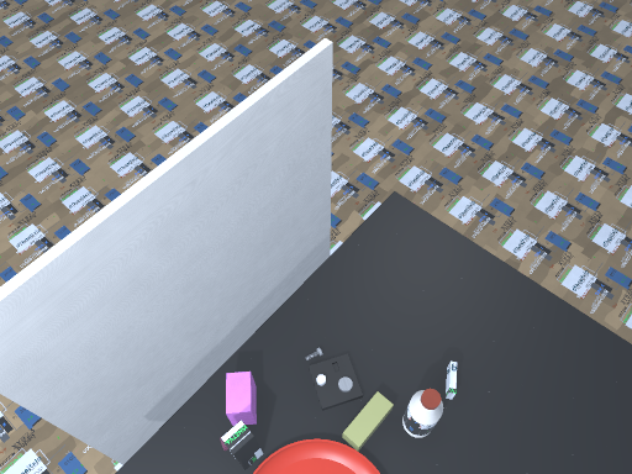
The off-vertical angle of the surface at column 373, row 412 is 90°.
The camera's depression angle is 58°.
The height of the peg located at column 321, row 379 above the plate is 1 cm.
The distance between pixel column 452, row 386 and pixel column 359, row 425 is 18 cm.
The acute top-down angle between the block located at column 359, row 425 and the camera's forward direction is 43°.
